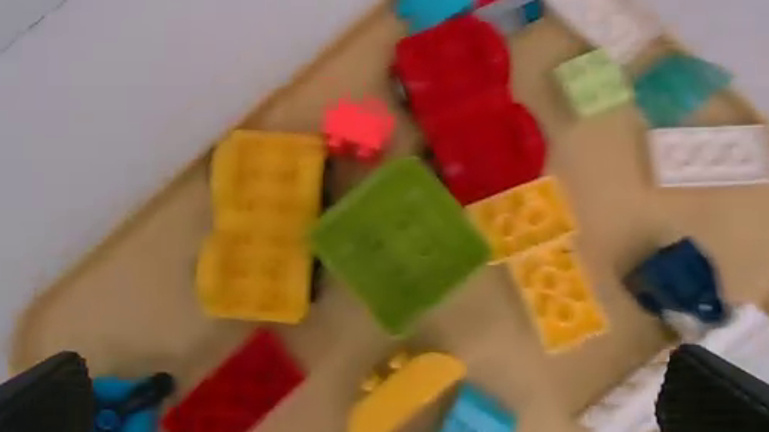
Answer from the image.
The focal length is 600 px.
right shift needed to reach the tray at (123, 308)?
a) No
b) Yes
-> a
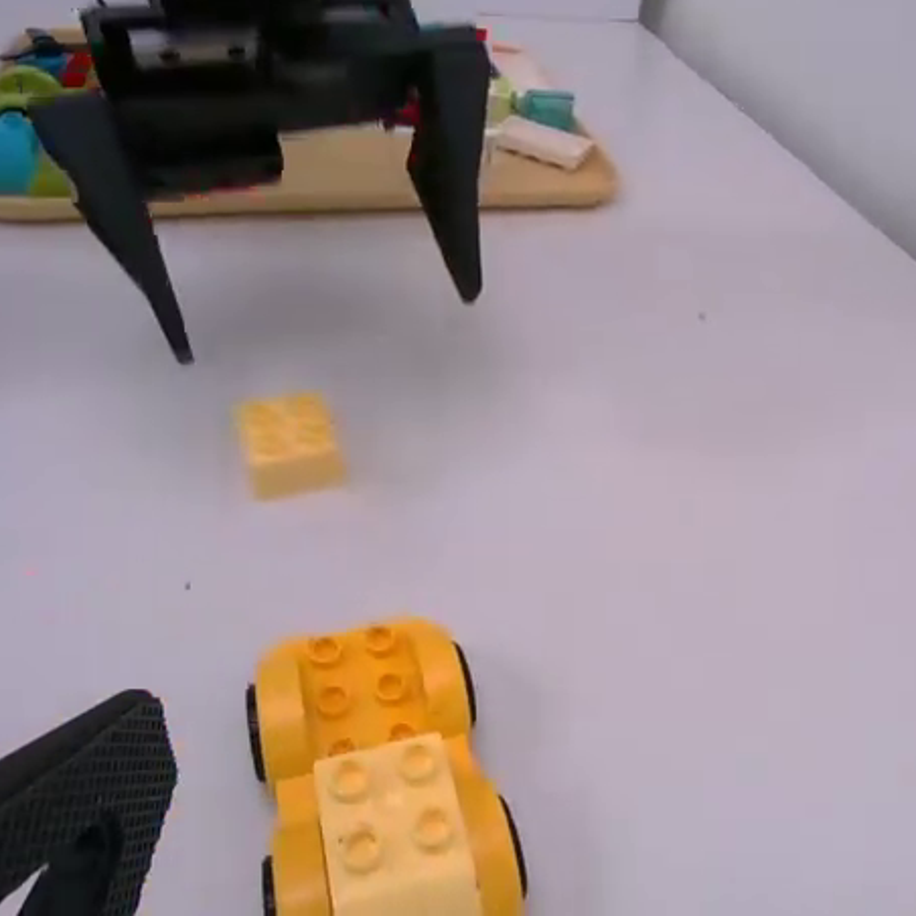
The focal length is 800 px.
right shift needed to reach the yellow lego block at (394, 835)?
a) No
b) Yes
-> a
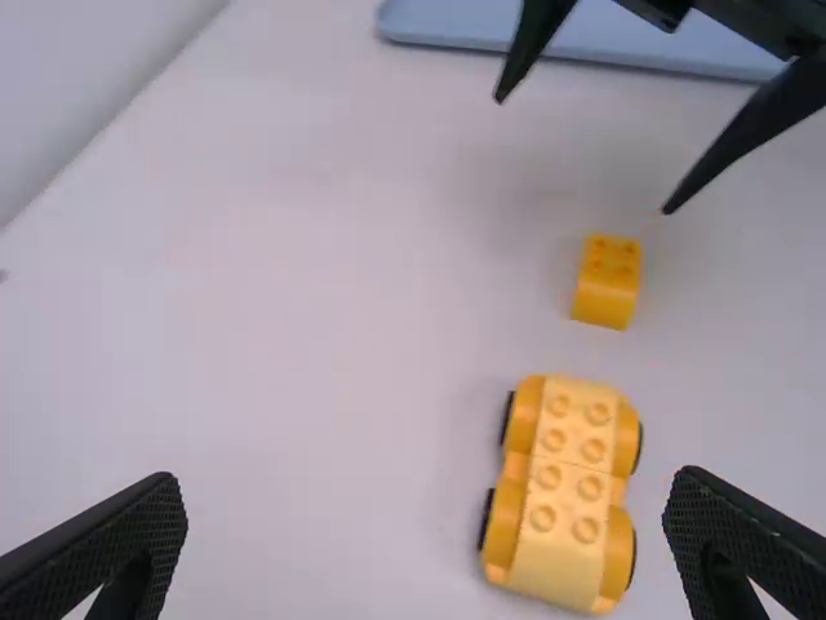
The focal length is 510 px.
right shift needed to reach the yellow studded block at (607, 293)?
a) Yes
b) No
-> a
